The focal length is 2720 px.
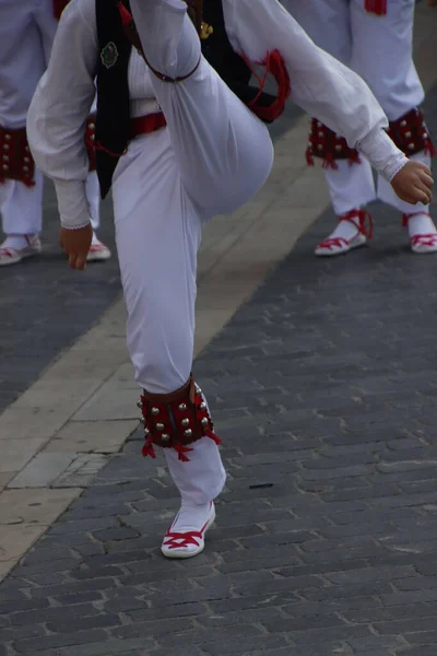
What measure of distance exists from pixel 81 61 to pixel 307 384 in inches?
132

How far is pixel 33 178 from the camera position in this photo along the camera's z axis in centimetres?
1395

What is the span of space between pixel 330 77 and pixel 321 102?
9 cm

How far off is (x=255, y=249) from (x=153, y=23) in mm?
7887

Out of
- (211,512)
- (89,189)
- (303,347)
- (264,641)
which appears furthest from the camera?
(89,189)

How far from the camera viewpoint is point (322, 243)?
13.7 metres

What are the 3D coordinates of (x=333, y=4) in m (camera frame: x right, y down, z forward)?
(0.55, -1.54, 12.99)

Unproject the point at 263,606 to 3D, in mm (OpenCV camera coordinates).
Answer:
(118, 722, 7057)

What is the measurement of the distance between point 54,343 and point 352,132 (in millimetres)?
4745

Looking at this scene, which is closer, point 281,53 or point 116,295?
point 281,53

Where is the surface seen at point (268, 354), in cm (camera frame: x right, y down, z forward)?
(20, 11, 1107)

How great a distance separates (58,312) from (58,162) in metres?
5.14

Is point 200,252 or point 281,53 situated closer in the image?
point 281,53

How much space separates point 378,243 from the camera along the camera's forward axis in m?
14.0

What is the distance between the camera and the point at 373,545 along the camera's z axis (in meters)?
7.65

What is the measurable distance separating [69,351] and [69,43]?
4.52 m

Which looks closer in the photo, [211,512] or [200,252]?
[211,512]

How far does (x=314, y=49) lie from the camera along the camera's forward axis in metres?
7.20

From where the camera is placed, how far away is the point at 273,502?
833 centimetres

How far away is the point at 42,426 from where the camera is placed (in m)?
9.96

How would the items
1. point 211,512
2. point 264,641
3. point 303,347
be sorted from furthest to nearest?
point 303,347, point 211,512, point 264,641

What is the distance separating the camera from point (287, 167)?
673 inches

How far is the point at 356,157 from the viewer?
44.3 feet
